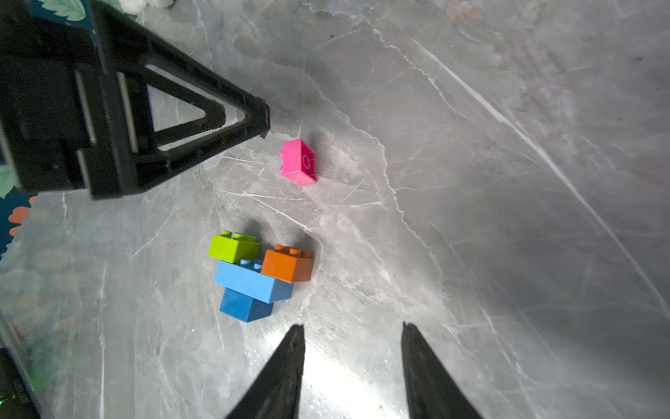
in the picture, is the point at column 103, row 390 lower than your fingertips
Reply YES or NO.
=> YES.
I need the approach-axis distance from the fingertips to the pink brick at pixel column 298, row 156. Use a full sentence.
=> The gripper's remaining advance to be level with the pink brick at pixel column 298, row 156 is 14.7 cm.
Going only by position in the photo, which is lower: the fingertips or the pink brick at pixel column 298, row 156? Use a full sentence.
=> In the photo, the fingertips appear lower than the pink brick at pixel column 298, row 156.
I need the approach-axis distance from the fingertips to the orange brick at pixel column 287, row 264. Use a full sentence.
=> The gripper's remaining advance to be level with the orange brick at pixel column 287, row 264 is 8.9 cm.
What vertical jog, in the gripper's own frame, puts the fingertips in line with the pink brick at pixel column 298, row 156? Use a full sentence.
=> The TCP, moving up or down in the gripper's frame to center on the pink brick at pixel column 298, row 156, needs to go 2.9 cm up.
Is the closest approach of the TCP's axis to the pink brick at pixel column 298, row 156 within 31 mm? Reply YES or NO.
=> NO
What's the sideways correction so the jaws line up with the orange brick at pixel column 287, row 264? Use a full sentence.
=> To line the gripper up with the orange brick at pixel column 287, row 264, it needs to move 5.0 cm left.
